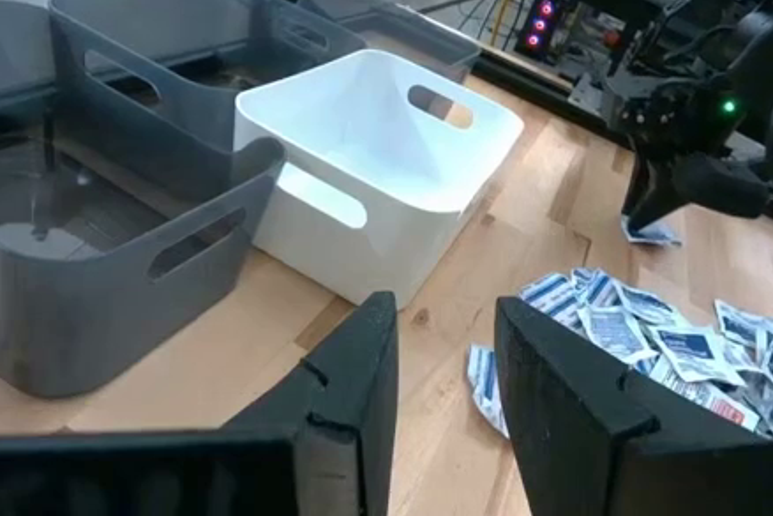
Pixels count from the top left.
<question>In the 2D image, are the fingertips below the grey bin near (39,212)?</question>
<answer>yes</answer>
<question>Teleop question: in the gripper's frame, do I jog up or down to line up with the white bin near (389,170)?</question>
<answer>down</answer>
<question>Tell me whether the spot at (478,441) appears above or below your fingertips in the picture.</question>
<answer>below</answer>
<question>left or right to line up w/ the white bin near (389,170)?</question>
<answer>left</answer>
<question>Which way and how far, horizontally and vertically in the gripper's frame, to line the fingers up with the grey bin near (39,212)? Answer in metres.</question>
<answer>left by 0.225m and down by 0.059m</answer>
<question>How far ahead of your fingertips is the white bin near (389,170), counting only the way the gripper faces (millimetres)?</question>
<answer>366mm</answer>
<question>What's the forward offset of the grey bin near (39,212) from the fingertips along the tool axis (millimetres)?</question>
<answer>219mm</answer>
